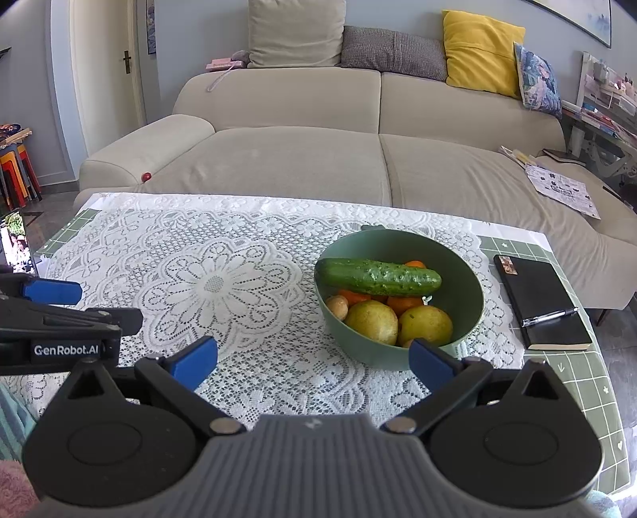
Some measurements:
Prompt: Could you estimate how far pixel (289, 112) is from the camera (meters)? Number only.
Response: 1.165

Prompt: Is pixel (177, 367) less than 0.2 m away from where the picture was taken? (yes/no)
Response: yes

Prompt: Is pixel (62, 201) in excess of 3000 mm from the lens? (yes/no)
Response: no

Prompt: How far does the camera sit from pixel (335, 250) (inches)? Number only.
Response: 14.6

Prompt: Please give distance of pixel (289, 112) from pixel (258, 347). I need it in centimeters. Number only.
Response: 112.1

